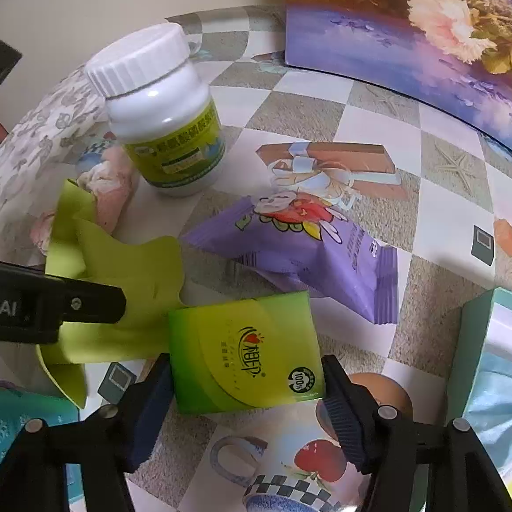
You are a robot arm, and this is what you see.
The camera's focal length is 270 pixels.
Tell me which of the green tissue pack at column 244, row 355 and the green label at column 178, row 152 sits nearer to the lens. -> The green tissue pack.
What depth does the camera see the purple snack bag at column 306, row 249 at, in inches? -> 4.0 inches.
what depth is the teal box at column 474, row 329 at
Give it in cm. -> 9.5 centimeters.
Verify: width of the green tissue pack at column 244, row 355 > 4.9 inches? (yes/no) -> No.
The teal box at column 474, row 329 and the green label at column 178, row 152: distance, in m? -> 0.174 meters.
